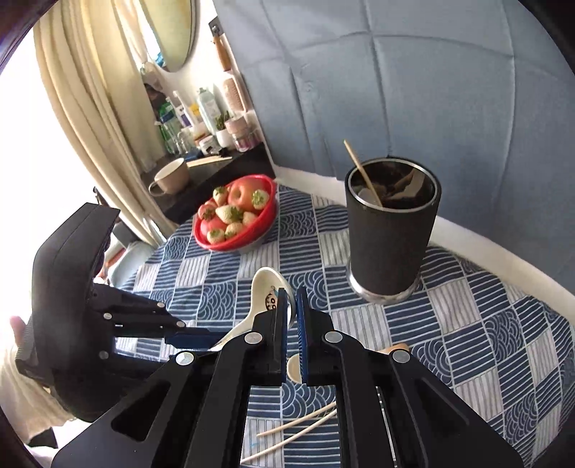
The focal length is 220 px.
- Tell me how far it is between the mug at (x=170, y=176) and point (x=400, y=284). Use millimeters.
= 555
- Tell me how far it is between point (x=391, y=139) and the black cup at (x=391, y=230). Use millimeters.
= 214
- Tell me how far it is between point (x=168, y=332) and point (x=219, y=228). Use millimeters.
= 240
- Tell me how far it is between point (x=108, y=319) and point (x=256, y=368). Use millimeters.
= 129
- Distance of the mug at (x=170, y=176) from the lens in millimeters?
= 501
- quick check: point (x=256, y=368) or the black cup at (x=391, y=230) closer to cam?
= point (x=256, y=368)
- Is point (x=400, y=284) more in the foreground than point (x=219, y=228)? Answer yes or no.
= Yes
